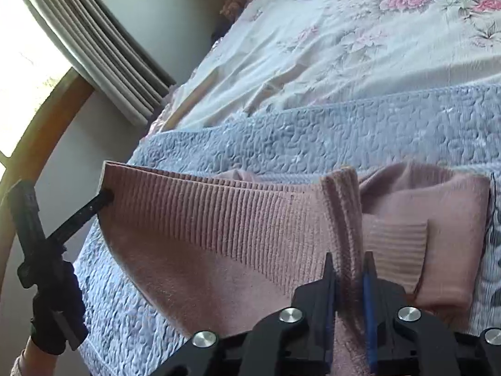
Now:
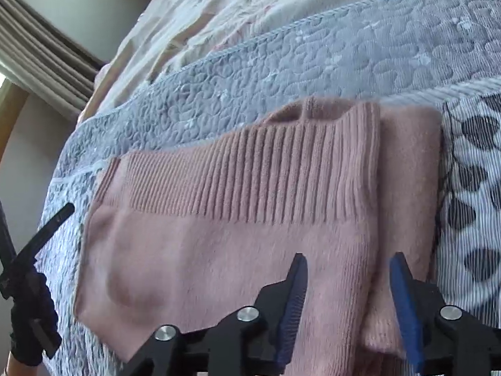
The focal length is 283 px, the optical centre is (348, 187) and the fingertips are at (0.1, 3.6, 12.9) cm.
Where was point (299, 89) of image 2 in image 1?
[395, 151]
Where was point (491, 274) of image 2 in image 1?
out of view
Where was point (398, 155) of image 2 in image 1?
[462, 204]
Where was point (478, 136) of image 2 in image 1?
out of view
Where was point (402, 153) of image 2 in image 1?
[465, 202]
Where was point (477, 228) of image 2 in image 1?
out of view
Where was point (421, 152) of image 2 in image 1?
[476, 202]
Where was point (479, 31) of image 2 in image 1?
out of view
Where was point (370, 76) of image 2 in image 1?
[446, 149]
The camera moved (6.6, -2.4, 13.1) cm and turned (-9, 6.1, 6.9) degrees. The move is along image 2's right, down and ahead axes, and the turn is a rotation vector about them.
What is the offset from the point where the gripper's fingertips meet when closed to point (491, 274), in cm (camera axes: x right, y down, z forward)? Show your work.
Same point in image 1: out of view, so can't triangulate
Estimated depth ≈ 13.9 cm
Right of the camera ≈ 8.0 cm
Down from the camera ≈ 4.8 cm
Offset = (right, down, depth) − fingertips = (8.0, 4.8, 13.9) − (0.1, 3.6, 12.9) = (7.9, 1.2, 1.0) cm
Would closing now pinch that exact spot? no
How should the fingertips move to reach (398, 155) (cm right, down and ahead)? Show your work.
Same point in image 1: (462, 204)
Lens distortion: too large to triangulate
Estimated depth ≈ 17.1 cm
Right of the camera = (x − centre x) × depth ÷ focal length = (398 − 348) × 17.1 ÷ 283 = 3.0 cm
Down from the camera = (y − centre y) × depth ÷ focal length = (155 − 187) × 17.1 ÷ 283 = -1.9 cm
Offset = (right, down, depth) − fingertips = (3.0, -1.9, 17.1) − (0.1, 3.6, 12.9) = (2.9, -5.5, 4.2) cm
Would closing now pinch that exact spot? no
